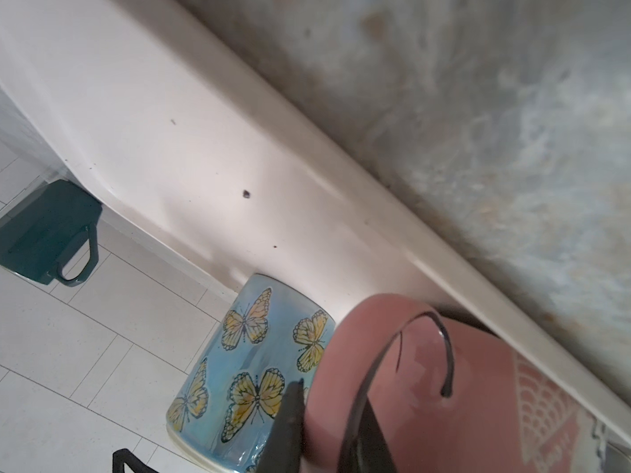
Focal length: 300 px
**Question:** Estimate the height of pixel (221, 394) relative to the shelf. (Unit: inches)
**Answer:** 3.0 inches

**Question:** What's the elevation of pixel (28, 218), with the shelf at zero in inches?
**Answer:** 1.9 inches

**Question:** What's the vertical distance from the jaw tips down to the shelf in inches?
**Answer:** 1.9 inches

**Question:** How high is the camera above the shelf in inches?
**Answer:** 2.0 inches

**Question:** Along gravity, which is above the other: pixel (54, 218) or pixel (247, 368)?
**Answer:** pixel (247, 368)

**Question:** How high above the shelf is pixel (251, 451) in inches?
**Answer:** 3.7 inches

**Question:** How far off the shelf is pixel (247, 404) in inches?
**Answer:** 2.9 inches

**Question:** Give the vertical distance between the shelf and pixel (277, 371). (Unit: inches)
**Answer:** 1.9 inches

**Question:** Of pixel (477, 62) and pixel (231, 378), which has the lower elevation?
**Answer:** pixel (477, 62)

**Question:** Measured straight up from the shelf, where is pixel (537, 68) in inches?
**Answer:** 0.0 inches

